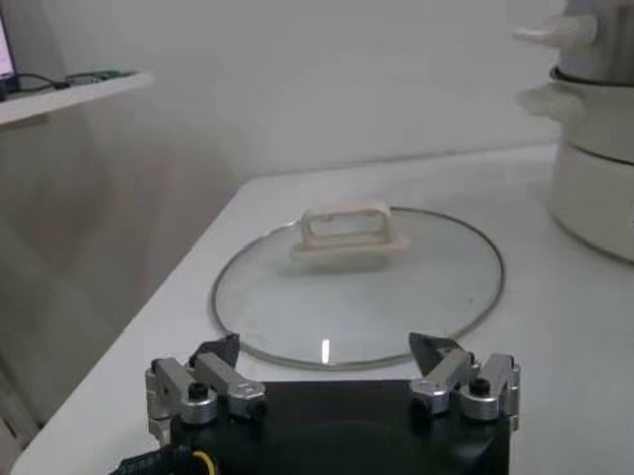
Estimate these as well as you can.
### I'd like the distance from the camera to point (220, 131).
0.751 metres

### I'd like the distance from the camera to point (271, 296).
0.405 metres

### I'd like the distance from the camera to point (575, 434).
0.239 metres

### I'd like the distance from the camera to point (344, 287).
0.401 metres

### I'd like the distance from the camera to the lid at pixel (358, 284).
0.402 metres

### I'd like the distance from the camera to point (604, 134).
0.351 metres

